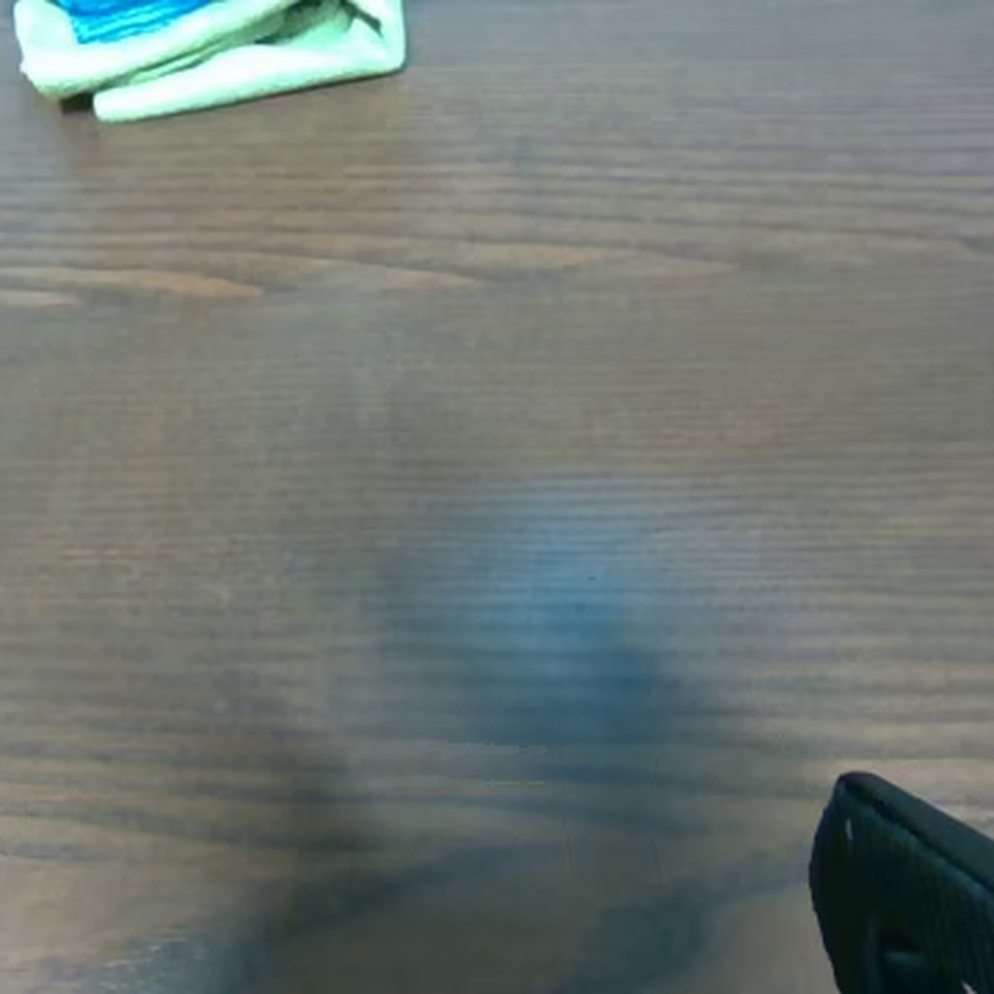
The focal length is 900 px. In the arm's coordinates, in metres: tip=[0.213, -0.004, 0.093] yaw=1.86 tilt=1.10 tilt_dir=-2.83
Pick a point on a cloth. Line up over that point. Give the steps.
Cloth: at (169, 56)
Going straight down, the gripper lands at: (401, 983)
Error right in the picture ≈ -0.092 m
Error up in the picture ≈ 0.318 m
Picture right, in the arm's axes = (cos(yaw), sin(yaw)) = (cos(1.86), sin(1.86)) = (-0.285, 0.958)
Picture up, in the arm's axes = (-sin(yaw), cos(yaw)) = (-0.958, -0.285)
Move = error right × picture right + error up × picture up = -0.092 × (-0.285, 0.958) + 0.318 × (-0.958, -0.285) = (-0.278, -0.179) m
Target = tip + move = (0.213, -0.004) + (-0.278, -0.179) = (-0.065, -0.183) m
Length of the move = √((-0.278)² + (-0.179)²) = 0.331 m
Lined up to begin with (within 0.02 m)? 0.331 ≥ 0.02, so no
